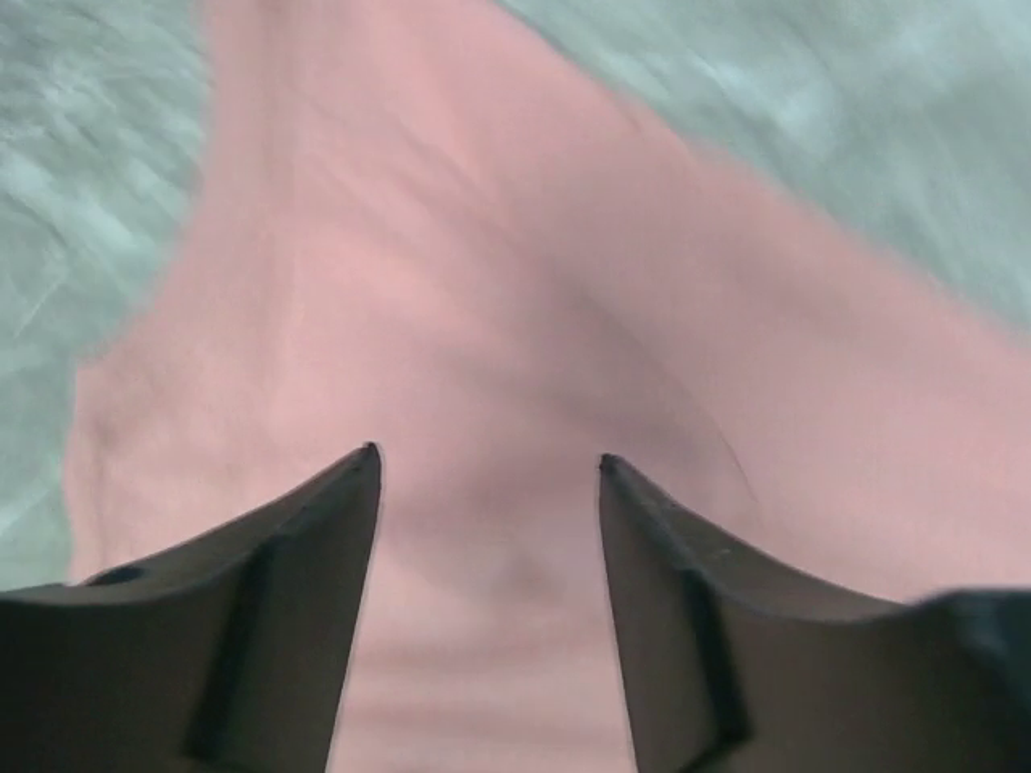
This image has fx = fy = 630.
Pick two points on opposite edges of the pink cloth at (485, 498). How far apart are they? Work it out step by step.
True size ≈ 28.2 cm
Edges: (345, 718), (706, 152)
Size in pixels = √((706 - 345)² + (718 - 152)²) = 671 px
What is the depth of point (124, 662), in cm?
5.5
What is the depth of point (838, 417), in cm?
25.3
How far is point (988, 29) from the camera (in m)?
0.22
